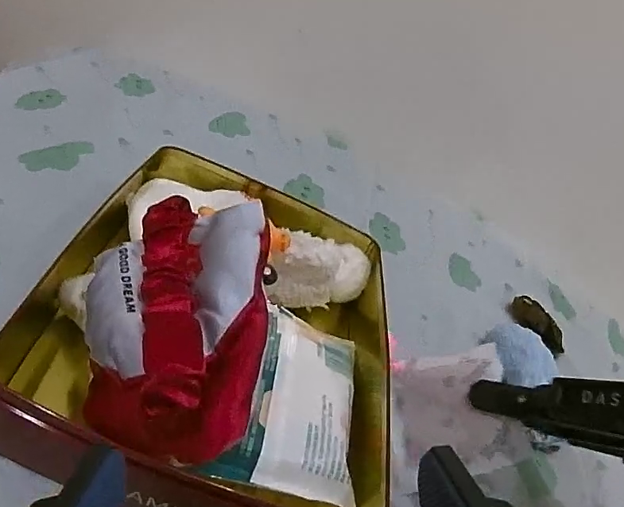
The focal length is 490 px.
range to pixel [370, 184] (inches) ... 22.4
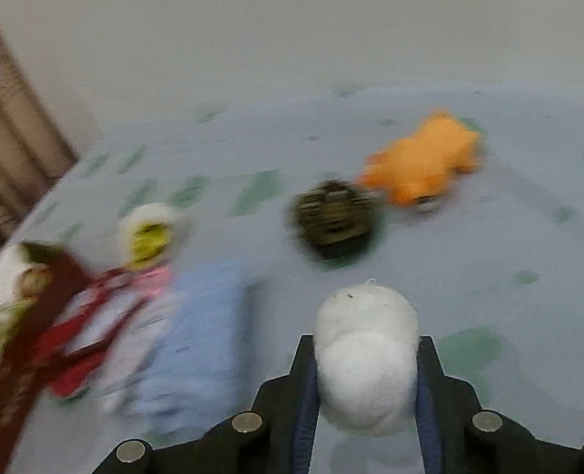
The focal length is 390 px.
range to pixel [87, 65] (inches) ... 23.7
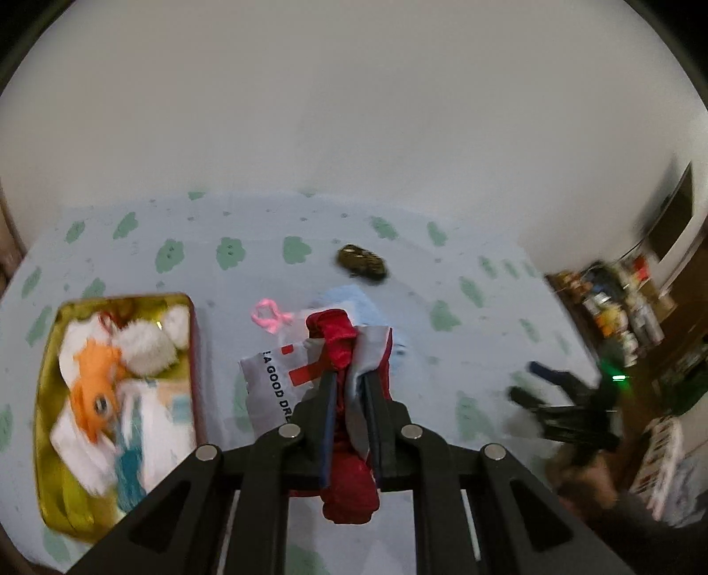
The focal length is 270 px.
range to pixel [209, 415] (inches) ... 8.5
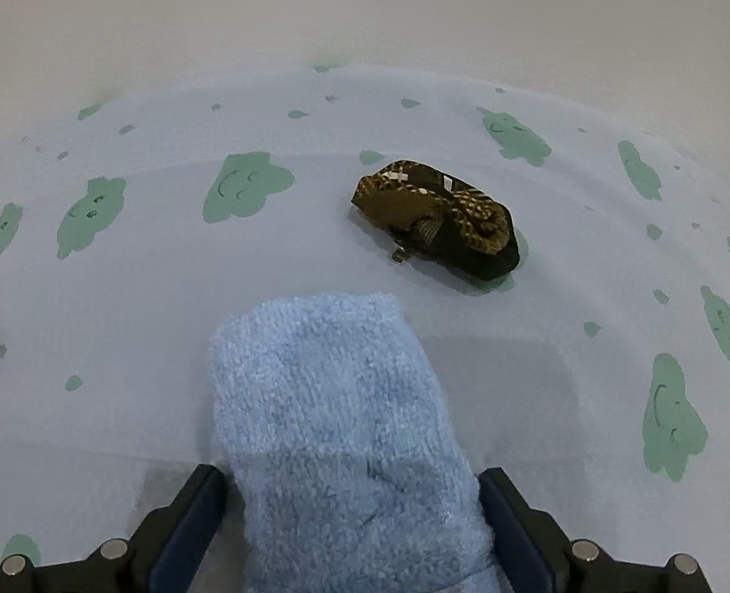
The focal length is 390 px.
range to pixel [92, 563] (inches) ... 2.0
